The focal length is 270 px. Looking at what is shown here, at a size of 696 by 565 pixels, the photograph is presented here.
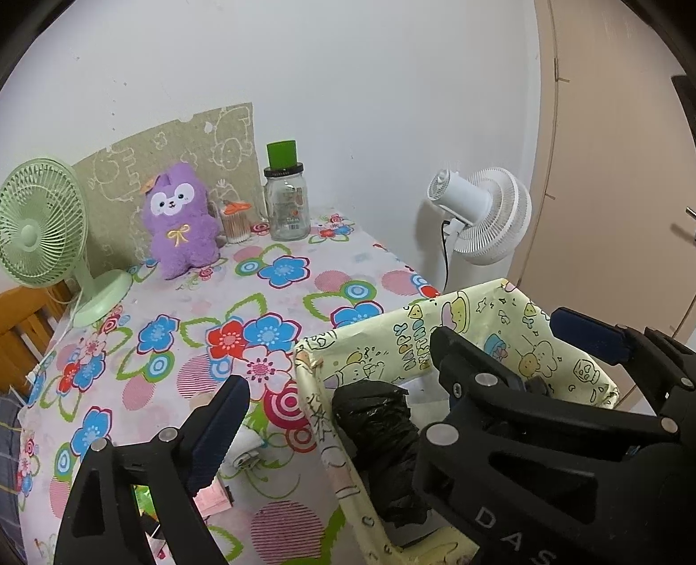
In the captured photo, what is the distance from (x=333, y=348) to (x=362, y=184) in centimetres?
58.1

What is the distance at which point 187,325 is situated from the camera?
1.068 ft

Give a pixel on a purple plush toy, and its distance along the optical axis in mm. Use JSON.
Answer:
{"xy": [180, 219], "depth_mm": 410}

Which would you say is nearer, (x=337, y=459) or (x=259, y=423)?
(x=337, y=459)

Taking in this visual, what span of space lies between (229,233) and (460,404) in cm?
53.5

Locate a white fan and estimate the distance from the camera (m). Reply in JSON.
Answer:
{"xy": [483, 219], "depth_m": 0.639}

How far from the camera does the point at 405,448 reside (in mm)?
145

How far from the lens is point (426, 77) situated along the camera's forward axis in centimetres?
56.8

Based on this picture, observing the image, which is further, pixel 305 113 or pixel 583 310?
pixel 583 310

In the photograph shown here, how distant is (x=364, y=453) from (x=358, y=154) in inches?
25.09

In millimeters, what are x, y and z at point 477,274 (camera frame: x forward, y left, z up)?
(1121, -571, 45)

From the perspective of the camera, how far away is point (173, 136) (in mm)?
416

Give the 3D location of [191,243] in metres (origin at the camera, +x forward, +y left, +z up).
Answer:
(0.422, 0.273, 0.072)

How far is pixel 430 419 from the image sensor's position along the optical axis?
0.596ft

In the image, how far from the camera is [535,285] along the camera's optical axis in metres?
1.039

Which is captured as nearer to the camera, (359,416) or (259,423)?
(359,416)

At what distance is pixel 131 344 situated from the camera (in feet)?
0.964

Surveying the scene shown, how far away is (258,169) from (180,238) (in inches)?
9.31

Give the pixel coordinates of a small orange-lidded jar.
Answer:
(235,219)

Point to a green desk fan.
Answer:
(42, 228)

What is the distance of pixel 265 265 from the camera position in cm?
44.0
